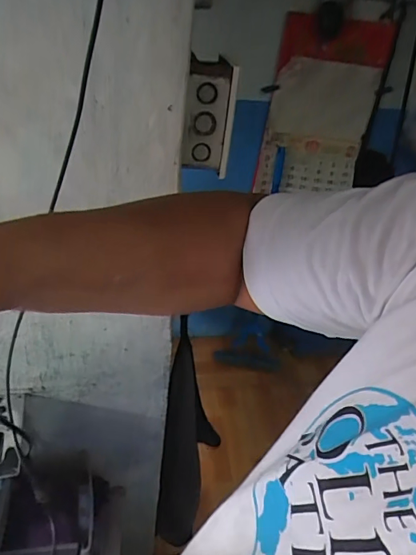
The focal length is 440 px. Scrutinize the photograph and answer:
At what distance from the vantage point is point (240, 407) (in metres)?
1.74

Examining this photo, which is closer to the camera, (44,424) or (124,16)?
(124,16)

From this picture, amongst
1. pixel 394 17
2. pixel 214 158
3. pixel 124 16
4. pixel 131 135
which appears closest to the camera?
pixel 124 16

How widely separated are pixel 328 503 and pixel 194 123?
1.193 ft

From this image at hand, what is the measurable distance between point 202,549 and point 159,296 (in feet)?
0.64

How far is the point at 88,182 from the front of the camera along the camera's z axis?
0.46m

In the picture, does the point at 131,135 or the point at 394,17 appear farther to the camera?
the point at 394,17

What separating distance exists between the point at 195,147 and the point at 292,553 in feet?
1.24

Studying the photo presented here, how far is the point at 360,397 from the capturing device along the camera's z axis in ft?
0.85

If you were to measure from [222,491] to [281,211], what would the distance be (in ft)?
4.49

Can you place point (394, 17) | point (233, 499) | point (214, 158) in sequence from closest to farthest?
1. point (233, 499)
2. point (214, 158)
3. point (394, 17)

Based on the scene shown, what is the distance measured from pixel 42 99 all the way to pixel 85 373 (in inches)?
13.68

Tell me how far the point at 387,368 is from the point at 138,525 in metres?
0.76

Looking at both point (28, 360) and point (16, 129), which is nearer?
point (16, 129)

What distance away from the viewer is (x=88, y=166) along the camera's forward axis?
448 mm

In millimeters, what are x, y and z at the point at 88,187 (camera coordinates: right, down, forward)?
(-125, -94, 466)

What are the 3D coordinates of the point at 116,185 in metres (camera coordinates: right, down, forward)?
(-0.096, -0.096, 0.467)

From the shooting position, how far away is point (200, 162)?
1.595 ft

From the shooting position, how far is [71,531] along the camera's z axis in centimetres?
64.8

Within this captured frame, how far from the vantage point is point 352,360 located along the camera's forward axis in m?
0.28

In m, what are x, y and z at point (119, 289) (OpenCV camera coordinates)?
(-0.058, 0.008, 0.290)

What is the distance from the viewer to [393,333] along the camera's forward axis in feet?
0.81

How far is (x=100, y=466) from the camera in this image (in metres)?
0.71
